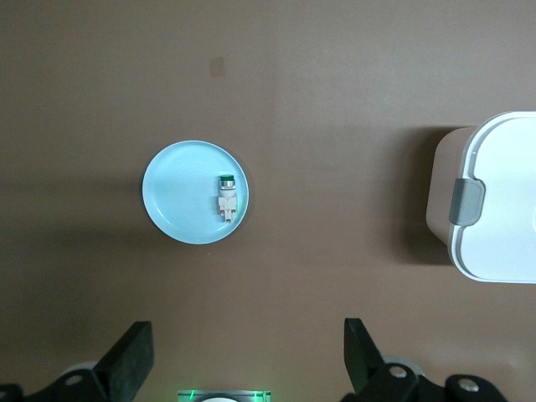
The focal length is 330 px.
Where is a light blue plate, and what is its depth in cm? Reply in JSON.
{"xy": [176, 193], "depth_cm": 57.9}
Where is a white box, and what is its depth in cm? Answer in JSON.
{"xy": [502, 210], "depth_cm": 44.1}
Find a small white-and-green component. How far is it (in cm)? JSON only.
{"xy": [228, 200], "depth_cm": 55.1}
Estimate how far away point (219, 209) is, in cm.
58.6
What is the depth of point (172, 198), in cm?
58.1
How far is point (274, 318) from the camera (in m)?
0.645
